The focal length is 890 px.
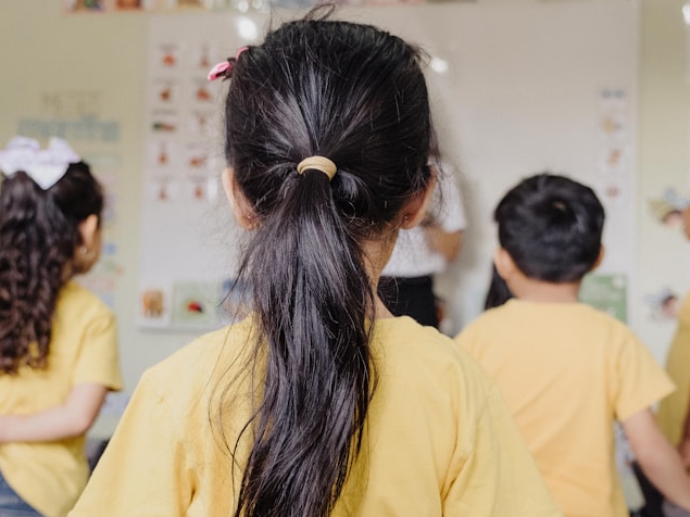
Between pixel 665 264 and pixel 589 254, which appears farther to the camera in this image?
pixel 665 264

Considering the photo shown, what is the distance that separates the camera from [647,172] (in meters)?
3.23

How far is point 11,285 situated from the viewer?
1.69 m

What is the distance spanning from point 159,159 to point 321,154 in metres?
2.84

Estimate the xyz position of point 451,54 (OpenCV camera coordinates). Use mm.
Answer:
(400, -767, 3375)

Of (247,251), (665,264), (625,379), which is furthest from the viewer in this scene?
(665,264)

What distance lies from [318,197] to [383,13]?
278cm

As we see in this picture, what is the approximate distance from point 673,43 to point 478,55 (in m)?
0.69

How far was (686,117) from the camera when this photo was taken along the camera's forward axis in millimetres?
3218

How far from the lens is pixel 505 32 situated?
131 inches

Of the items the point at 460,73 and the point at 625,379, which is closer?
the point at 625,379

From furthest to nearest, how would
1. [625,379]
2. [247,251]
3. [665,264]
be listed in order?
1. [665,264]
2. [625,379]
3. [247,251]

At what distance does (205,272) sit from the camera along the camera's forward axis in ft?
11.6

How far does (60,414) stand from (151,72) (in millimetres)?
2230

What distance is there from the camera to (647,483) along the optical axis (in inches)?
75.9

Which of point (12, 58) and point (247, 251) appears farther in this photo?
point (12, 58)

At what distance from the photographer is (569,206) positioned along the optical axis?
1.62m

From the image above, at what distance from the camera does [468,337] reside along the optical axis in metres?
1.61

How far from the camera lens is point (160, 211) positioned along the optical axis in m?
3.57

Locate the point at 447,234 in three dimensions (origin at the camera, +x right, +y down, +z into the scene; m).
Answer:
(0.36, -0.08, 3.11)

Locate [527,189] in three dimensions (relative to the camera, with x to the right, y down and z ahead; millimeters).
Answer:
(338, -127, 1656)

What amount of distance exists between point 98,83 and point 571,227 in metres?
2.59

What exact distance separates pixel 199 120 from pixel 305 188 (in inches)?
112
